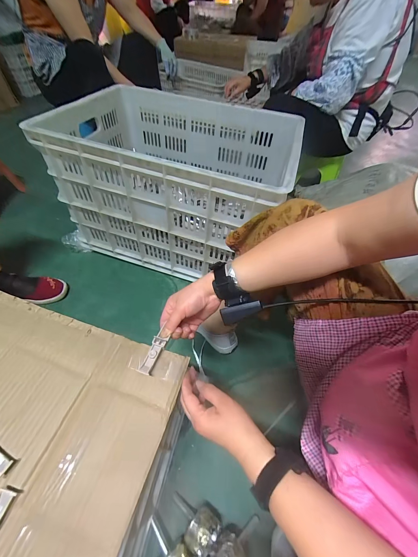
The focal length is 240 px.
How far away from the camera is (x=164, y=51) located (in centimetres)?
152.0

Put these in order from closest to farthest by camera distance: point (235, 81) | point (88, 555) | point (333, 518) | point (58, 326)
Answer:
point (333, 518) < point (88, 555) < point (58, 326) < point (235, 81)

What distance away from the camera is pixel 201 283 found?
0.376 meters

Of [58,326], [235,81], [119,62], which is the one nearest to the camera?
[58,326]

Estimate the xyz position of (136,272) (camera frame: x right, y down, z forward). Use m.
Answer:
(-0.266, -0.023, 0.864)

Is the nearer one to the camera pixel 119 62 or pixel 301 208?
pixel 301 208

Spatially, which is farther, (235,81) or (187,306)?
(235,81)

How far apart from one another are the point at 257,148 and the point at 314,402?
869mm

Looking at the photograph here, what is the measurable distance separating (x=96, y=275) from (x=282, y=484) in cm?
80.2

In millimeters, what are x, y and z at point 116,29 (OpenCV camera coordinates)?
(-588, -1581, 1491)

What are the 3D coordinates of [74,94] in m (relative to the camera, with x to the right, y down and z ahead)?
(-0.736, -1.007, 1.286)

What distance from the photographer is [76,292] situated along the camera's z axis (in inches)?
31.43

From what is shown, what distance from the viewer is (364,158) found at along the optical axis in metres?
2.017

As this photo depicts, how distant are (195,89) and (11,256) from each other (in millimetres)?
1581

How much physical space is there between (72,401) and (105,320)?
413 millimetres

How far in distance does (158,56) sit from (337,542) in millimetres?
2275

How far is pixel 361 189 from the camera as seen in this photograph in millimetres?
848

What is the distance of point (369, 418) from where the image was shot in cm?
26.3

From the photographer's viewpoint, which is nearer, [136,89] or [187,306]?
[187,306]

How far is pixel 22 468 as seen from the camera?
28.8cm

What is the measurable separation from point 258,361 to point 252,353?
2.7cm

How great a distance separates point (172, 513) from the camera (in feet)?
1.559

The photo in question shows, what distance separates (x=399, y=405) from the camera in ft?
0.806
